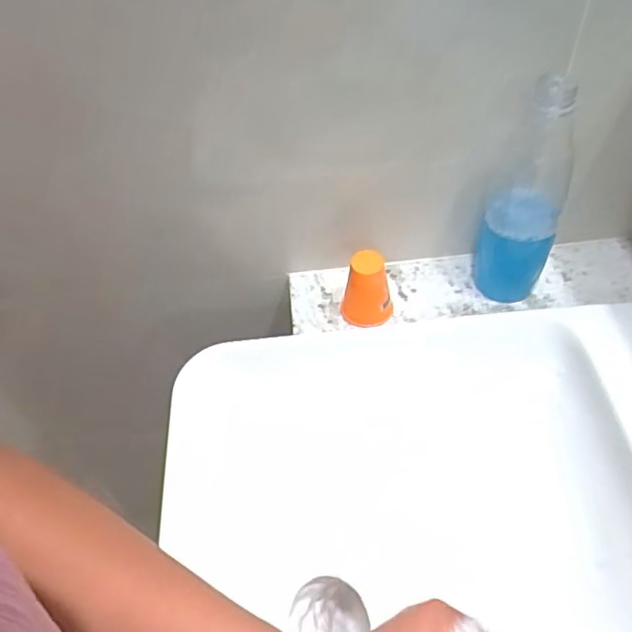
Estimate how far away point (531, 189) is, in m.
0.48
